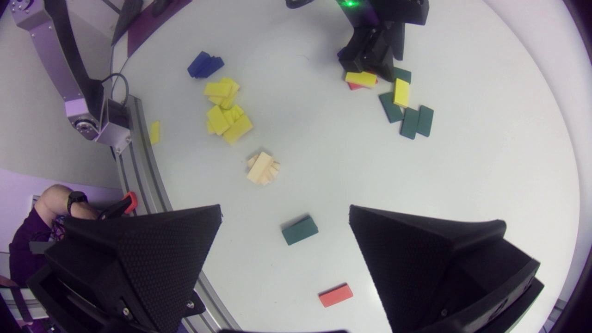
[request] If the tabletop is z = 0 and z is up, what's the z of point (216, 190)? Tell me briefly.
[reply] Its height is 0 cm.
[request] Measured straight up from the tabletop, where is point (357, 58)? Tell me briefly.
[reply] It's 9 cm up.
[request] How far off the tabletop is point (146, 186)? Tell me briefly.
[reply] It's 4 cm up.
